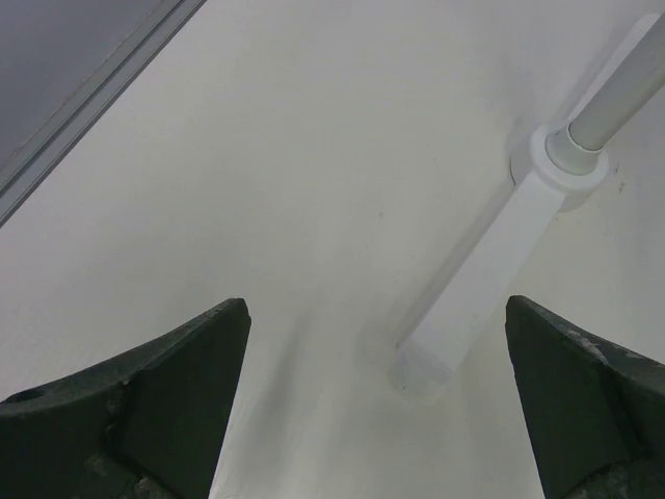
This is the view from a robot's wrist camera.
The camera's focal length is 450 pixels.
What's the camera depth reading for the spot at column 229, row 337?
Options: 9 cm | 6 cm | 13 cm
13 cm
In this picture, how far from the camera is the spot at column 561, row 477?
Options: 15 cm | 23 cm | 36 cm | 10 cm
10 cm
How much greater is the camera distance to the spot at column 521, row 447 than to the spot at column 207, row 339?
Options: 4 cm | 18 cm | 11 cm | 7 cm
11 cm
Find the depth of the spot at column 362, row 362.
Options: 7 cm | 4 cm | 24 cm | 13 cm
24 cm
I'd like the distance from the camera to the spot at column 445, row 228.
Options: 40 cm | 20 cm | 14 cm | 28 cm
28 cm
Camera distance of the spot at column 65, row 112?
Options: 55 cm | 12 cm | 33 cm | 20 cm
33 cm
